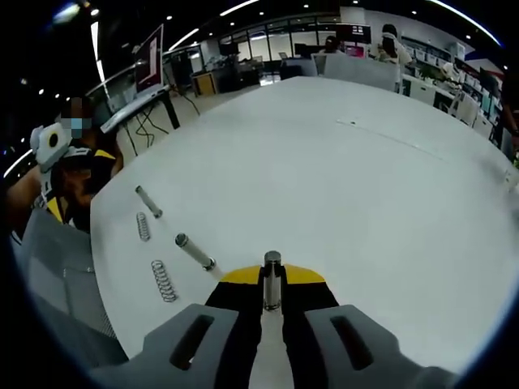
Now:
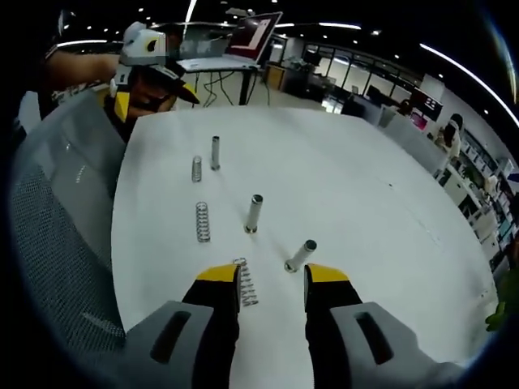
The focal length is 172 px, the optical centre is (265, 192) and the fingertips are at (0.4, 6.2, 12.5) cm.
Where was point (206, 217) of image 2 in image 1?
[164, 275]
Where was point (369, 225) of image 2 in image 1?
[348, 180]
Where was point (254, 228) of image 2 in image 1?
[210, 263]
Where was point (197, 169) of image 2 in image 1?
[142, 227]
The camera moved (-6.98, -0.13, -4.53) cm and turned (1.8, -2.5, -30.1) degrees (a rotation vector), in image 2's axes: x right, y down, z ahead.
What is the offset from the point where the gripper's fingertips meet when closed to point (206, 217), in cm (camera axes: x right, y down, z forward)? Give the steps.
In image 1: (164, 275)
Lens distortion: too large to triangulate
Depth ≈ 20.8 cm
Right of the camera ≈ -7.5 cm
Down from the camera ≈ 3.2 cm
Offset = (right, down, depth) − fingertips = (-7.5, 3.2, 20.8) − (0.4, 6.2, 12.5) = (-7.9, -3.0, 8.3) cm
Is that point where the fingertips would close? no
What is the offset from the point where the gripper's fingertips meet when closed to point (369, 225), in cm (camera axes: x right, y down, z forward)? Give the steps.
In image 1: (348, 180)
Lens distortion: too large to triangulate
Depth ≈ 25.9 cm
Right of the camera ≈ 18.1 cm
Down from the camera ≈ 5.8 cm
Offset = (right, down, depth) − fingertips = (18.1, 5.8, 25.9) − (0.4, 6.2, 12.5) = (17.7, -0.4, 13.4) cm
Is that point where the fingertips would close? no
